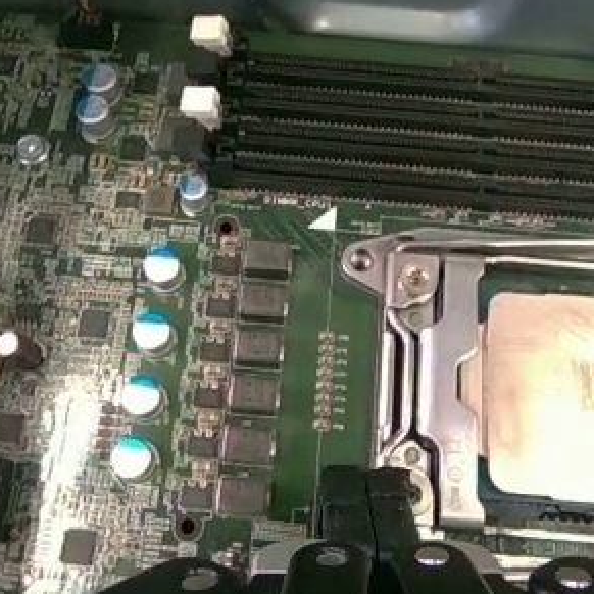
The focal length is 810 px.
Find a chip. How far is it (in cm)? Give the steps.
Pixel: (241, 495)
Opposite edges: (217, 497), (268, 497)
Size in the image = 268 - 217 = 51 px
Physical size ≈ 1.1 cm
Depth = focal length · physical size / size in the image = 810 · 1.1 / 51 = 17.5 cm
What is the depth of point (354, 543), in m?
0.121
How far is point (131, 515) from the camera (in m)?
0.166
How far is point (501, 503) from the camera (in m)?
0.165
